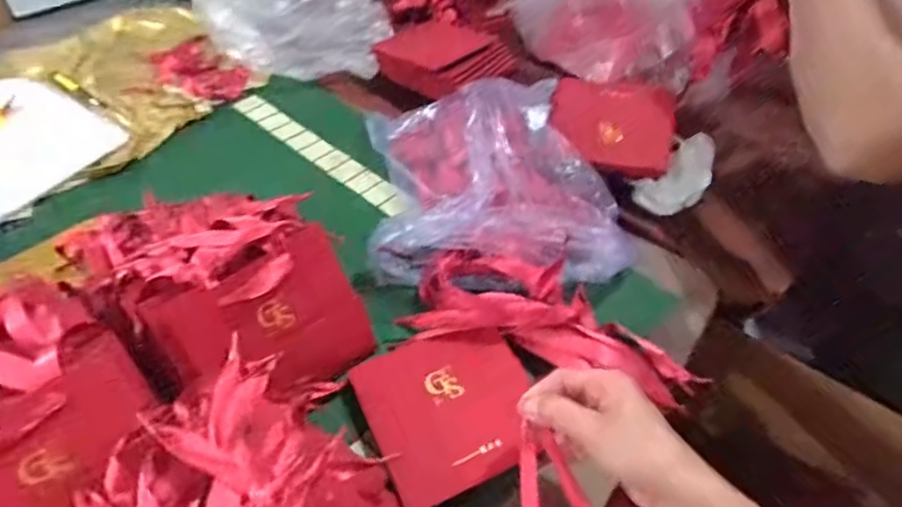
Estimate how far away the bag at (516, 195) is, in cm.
65.5
